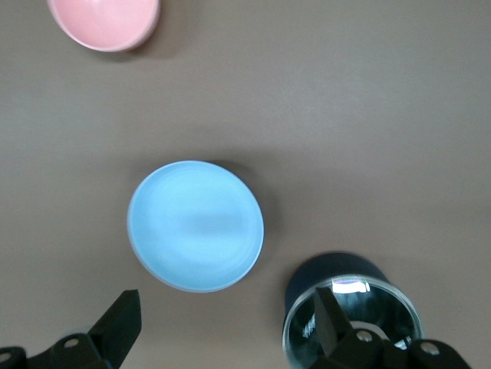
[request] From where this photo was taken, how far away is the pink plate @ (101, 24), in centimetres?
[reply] 39.9 cm
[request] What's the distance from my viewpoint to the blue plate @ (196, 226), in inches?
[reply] 17.6 in
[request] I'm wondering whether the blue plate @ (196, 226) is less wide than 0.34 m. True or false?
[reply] true
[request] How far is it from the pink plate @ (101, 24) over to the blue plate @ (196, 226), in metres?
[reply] 0.308 m
